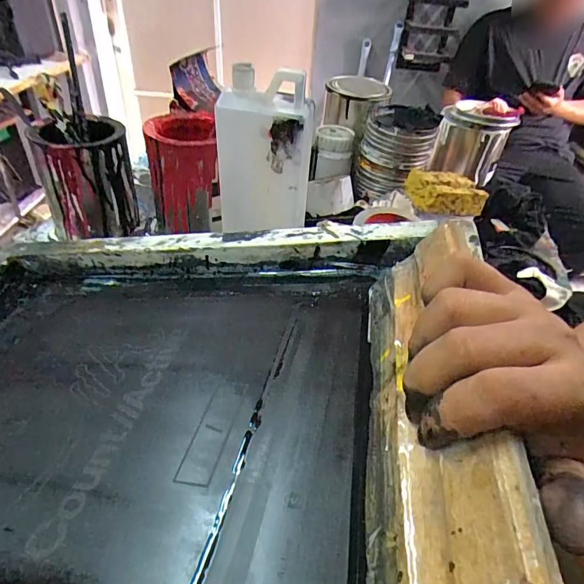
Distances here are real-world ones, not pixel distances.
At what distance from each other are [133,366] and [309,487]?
176 millimetres

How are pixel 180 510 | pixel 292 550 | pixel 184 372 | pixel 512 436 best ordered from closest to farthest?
1. pixel 512 436
2. pixel 292 550
3. pixel 180 510
4. pixel 184 372

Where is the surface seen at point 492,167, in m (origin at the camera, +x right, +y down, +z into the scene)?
(0.328, -0.204, 0.696)

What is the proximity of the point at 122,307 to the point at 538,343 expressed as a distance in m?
0.349

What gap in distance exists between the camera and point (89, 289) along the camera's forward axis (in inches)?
17.43

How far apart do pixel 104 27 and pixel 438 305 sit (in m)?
2.150

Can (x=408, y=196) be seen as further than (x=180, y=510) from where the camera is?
Yes

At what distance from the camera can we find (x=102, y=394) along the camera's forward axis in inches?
12.29

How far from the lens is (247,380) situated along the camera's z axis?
0.299 metres

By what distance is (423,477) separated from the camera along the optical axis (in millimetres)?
179

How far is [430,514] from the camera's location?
16.5cm

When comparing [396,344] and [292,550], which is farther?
[396,344]

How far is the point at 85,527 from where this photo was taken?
0.231 meters

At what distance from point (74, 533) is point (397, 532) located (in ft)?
0.574

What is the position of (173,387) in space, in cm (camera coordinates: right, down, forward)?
(-8.6, 7.0, 30.7)

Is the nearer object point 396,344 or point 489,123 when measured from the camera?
point 396,344

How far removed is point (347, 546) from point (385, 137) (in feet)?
1.771

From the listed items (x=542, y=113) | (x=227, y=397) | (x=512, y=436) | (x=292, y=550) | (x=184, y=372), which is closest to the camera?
(x=512, y=436)

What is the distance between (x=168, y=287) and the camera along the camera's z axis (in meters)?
0.416

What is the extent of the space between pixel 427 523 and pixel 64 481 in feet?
0.708

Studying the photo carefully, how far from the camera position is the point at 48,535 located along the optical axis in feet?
0.758

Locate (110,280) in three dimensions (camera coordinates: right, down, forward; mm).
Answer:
(-190, -12, 446)

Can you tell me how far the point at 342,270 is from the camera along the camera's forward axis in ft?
1.243
